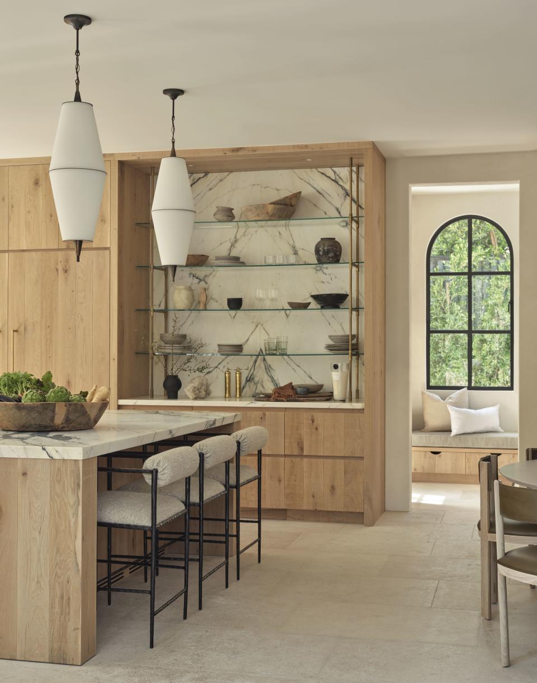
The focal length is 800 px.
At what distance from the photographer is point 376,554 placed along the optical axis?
181 inches

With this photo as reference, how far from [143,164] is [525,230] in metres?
2.80

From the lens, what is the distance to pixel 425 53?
3.72 meters

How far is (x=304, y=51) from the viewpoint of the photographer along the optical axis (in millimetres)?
3703

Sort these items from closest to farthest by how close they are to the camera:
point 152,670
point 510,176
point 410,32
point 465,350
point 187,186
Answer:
point 152,670 < point 410,32 < point 187,186 < point 510,176 < point 465,350

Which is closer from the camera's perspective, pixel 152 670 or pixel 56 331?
pixel 152 670

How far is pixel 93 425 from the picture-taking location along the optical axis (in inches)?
137

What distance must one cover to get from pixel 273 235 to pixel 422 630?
3.47m

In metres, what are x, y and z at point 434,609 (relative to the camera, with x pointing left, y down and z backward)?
(-0.75, 1.21, -3.58)

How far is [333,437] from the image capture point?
17.8 ft

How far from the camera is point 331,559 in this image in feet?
14.7

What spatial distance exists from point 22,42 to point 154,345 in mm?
2863

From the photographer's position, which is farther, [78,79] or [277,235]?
[277,235]

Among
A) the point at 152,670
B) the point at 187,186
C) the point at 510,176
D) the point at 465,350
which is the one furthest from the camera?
the point at 465,350

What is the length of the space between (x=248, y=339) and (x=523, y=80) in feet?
9.26

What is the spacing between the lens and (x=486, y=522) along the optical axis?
347cm

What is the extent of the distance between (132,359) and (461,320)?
3447 mm

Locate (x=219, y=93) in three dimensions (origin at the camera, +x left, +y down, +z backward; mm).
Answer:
(266, -1352, -4328)

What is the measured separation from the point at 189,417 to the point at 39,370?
2.14 meters

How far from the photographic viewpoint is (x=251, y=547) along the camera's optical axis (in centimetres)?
475

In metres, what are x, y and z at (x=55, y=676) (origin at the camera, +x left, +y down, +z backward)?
(0.75, 1.18, -2.81)

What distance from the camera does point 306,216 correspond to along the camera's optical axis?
19.8 feet
